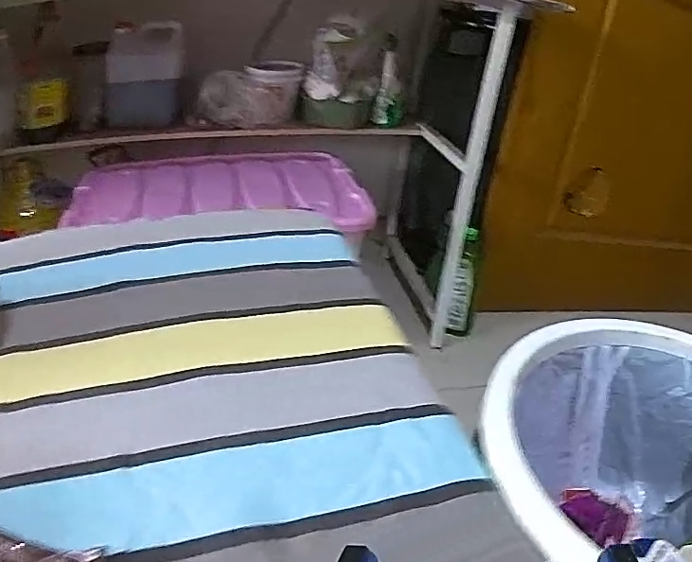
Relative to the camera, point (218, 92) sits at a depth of 1150 millimeters.
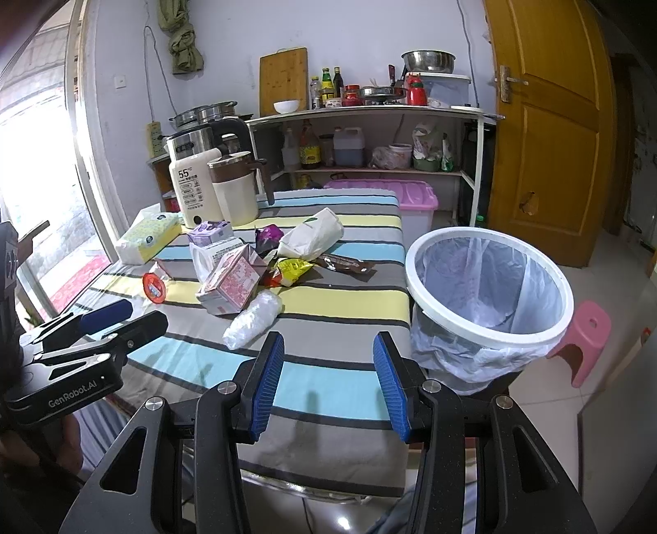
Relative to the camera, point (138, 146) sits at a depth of 1036 millimeters.
